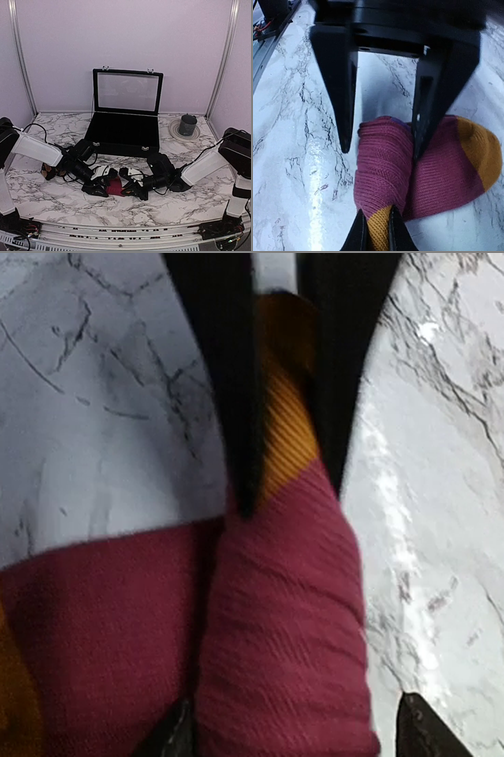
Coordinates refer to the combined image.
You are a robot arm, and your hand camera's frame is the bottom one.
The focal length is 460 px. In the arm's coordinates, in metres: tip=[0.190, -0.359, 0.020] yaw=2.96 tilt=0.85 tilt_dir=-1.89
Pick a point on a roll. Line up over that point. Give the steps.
Roll: at (282, 619)
Spot straight below the gripper: (300, 717)
Error right in the image: about -0.007 m
Error up in the image: about 0.020 m
Image right, in the arm's axes = (cos(yaw), sin(yaw)) = (cos(2.96), sin(2.96)) = (-0.984, 0.181)
Image up, in the arm's axes = (-sin(yaw), cos(yaw)) = (-0.181, -0.984)
Move = error right * image right + error up * image up = -0.007 * (-0.984, 0.181) + 0.020 * (-0.181, -0.984) = (0.003, -0.021) m
New position = tip + move = (0.190, -0.359) + (0.003, -0.021) = (0.193, -0.380) m
Distance to move = sqrt(0.003^2 + (-0.021)^2) = 0.021 m
Lined up before moving (within 0.02 m)? 0.021 >= 0.02, so no
